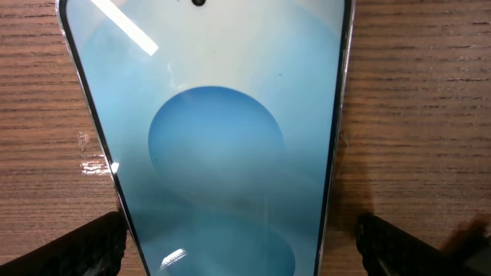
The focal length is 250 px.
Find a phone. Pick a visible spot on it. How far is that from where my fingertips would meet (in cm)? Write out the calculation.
Where the fingertips would meet: pixel (243, 226), depth ≈ 9.5 cm
Phone: pixel (212, 75), depth ≈ 6.7 cm
Ahead = object depth - fingertip depth = 6.7 - 9.5 = -2.8 cm
Right of the fingertips ≈ -0.8 cm
Down from the fingertips ≈ -5.1 cm
Straight-line distance = √(ahead² + right² + down²) = √((-2.8)² + (-0.8)² + (-5.1)²) = 5.9 cm
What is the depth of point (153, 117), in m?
0.073
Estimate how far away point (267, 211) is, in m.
0.088
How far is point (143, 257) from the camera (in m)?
0.101
